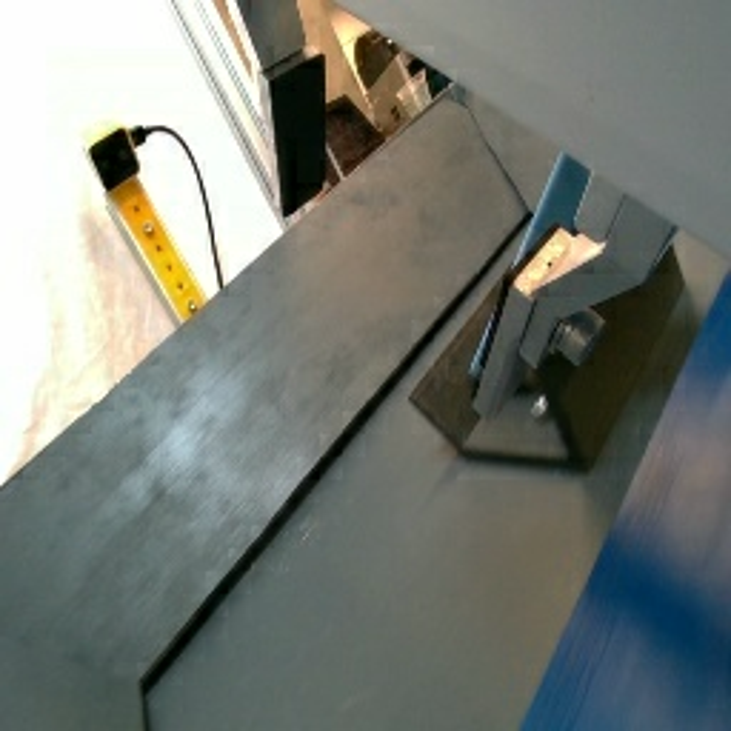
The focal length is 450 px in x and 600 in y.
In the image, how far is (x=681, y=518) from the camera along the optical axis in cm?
9.7

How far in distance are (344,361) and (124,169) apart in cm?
29.6

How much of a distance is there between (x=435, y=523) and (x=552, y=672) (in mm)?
150

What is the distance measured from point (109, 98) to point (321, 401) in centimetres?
39.7

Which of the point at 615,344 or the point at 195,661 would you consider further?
the point at 195,661

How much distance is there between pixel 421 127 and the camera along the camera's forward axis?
0.621 metres

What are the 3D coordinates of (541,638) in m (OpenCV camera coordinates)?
(0.066, 0.072, 0.158)

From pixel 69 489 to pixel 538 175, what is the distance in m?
0.529

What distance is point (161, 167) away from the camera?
1.832 ft

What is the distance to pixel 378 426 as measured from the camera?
382mm

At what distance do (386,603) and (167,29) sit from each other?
59.5 cm

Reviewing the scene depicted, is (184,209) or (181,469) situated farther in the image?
(184,209)

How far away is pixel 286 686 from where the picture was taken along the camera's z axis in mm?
226

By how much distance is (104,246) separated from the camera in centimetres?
52.2

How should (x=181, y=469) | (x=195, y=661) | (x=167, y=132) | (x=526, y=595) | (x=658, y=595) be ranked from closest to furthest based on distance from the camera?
(x=658, y=595), (x=526, y=595), (x=195, y=661), (x=181, y=469), (x=167, y=132)

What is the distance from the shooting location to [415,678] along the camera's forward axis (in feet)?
0.593

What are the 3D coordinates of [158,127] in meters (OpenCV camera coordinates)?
(-0.228, -0.208, 0.509)

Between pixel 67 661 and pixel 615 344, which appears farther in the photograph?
pixel 67 661

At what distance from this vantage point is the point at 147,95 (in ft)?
1.815

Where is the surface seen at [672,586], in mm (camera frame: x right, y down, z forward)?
(63, 33, 89)

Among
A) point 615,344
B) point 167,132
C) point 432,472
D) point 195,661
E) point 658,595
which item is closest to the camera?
point 658,595

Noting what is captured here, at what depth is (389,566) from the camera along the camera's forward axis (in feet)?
0.790

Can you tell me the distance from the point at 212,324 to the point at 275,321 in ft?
0.215
